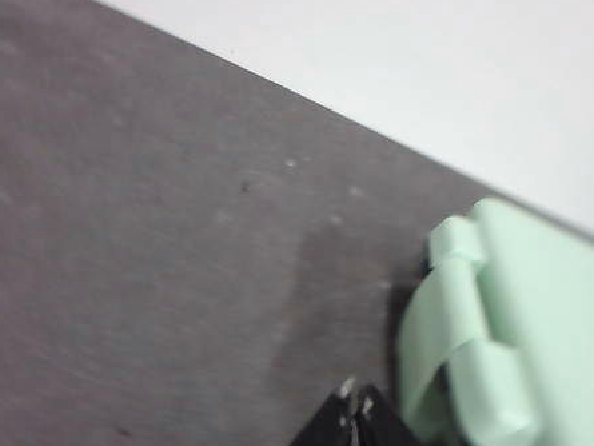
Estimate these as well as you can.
camera-to-point column 244, row 47 distance (centimeters): 69.2
more distant of point column 30, row 287 / the flat griddle seen at column 587, row 409: point column 30, row 287
3D dist point column 30, row 287 to the flat griddle seen at column 587, row 409 (centimeters): 25.1
straight-line distance point column 244, row 47 to point column 106, row 229 (centimeters): 39.4
